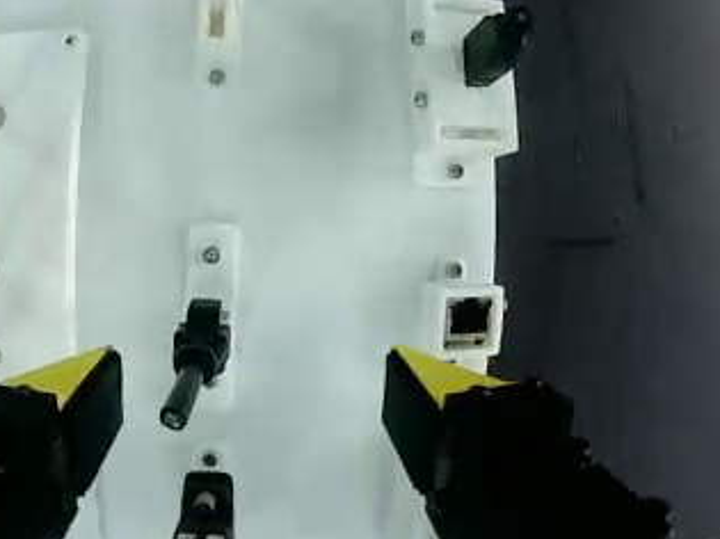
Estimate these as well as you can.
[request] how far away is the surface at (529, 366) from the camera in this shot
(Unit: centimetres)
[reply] 18.2
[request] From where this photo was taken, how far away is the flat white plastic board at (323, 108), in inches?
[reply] 5.8
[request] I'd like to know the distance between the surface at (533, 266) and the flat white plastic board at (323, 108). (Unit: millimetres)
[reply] 98
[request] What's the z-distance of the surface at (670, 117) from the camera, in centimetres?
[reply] 19.1
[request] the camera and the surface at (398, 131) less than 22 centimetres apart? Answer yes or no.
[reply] yes
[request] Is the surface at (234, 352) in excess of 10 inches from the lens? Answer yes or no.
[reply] no
